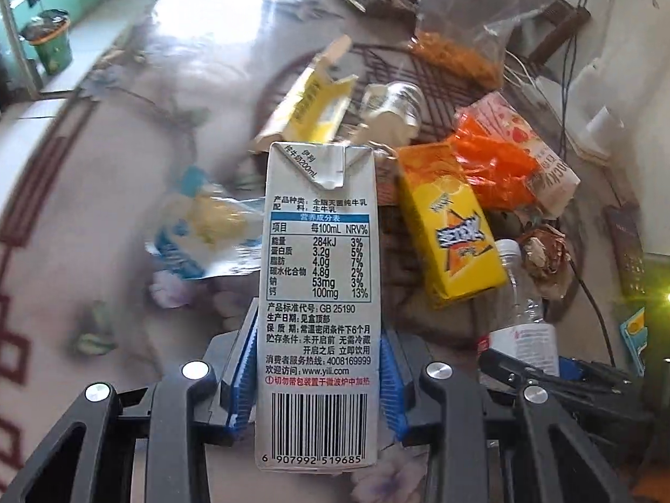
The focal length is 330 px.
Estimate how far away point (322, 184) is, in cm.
11.9
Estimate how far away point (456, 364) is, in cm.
22.8
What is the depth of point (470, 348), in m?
0.236
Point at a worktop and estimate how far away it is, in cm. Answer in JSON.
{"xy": [112, 198], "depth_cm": 23.6}
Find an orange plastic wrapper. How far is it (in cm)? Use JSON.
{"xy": [489, 167], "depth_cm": 27.3}
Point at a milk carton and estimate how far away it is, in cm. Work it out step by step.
Location: (320, 273)
Edge pixels: (259, 307), (380, 308)
Apparent size = √((380 − 259)² + (308 − 307)²) = 121 px
True size ≈ 3.8 cm
Distance from the camera = focal length × true size ÷ apparent size = 330 × 3.8 ÷ 121 = 10.4 cm
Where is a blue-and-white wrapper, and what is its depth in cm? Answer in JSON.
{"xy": [204, 241], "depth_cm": 22.5}
